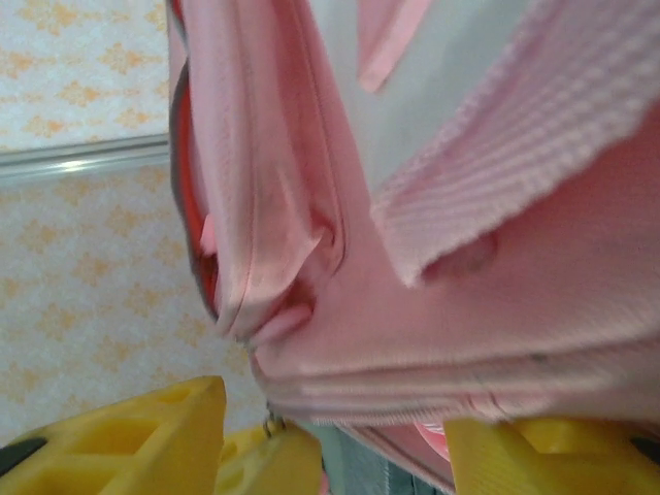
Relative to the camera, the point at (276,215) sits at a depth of 98 millimeters.
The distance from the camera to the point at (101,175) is 695 millimeters.
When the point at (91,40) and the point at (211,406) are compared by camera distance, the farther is the point at (91,40).
